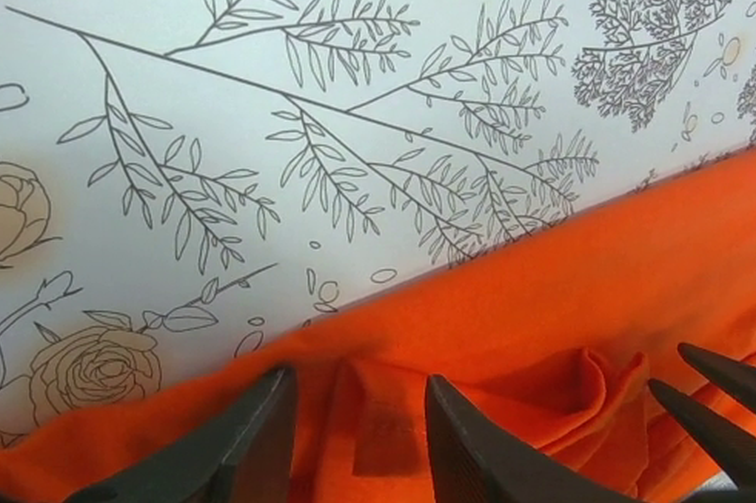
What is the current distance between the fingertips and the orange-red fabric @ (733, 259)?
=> Approximately 19.8 cm.
